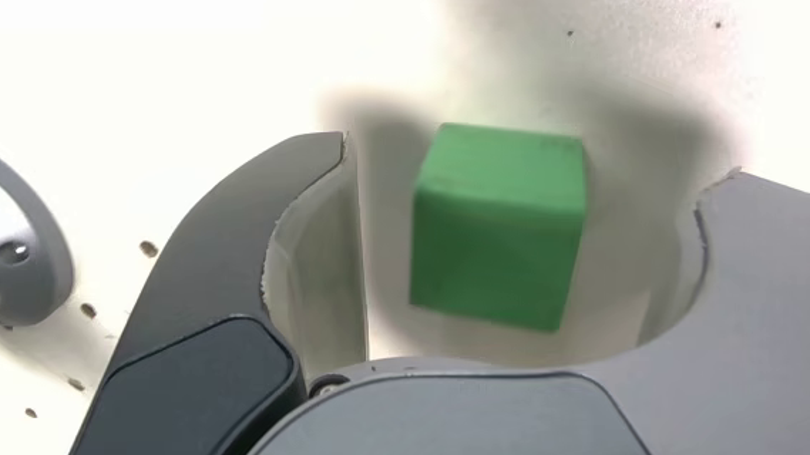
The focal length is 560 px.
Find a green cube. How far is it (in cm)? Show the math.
Location: (498, 226)
Edges: (414, 207), (580, 239)
Span in pixels = √((580 - 414)² + (239 - 207)²) = 169 px
Actual span ≈ 3.8 cm
Distance from the camera = focal length · actual span / span in pixels = 560 · 3.8 / 169 = 12.6 cm
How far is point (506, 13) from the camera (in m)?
0.148
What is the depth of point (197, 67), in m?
0.187
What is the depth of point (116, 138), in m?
0.215
